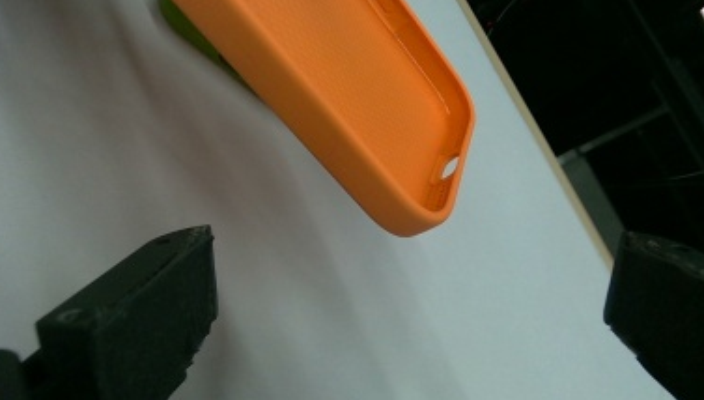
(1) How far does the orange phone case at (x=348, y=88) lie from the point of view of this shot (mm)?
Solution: ~110 mm
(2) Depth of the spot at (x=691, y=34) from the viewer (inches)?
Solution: ~48.9 in
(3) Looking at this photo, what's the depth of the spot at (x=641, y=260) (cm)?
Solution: ~7.4 cm
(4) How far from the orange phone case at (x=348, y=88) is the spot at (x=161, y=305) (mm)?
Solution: ~71 mm
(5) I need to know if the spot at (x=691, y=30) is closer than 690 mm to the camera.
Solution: no
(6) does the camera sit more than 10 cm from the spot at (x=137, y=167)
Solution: yes
